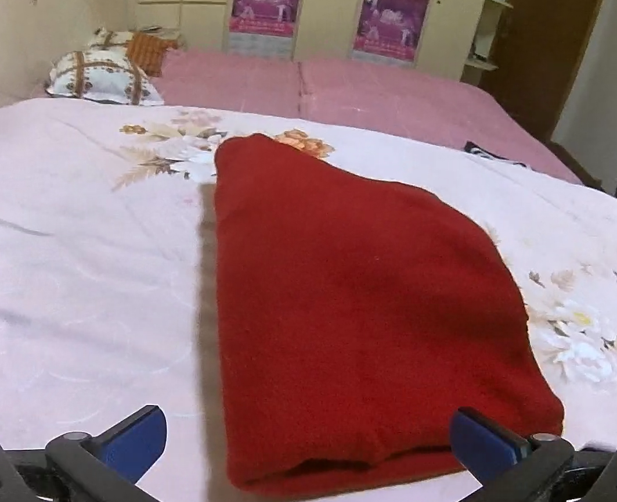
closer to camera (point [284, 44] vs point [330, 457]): point [330, 457]
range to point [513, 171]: 60 cm
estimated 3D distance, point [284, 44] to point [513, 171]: 221 cm
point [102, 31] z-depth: 169 cm
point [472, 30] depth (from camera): 239 cm
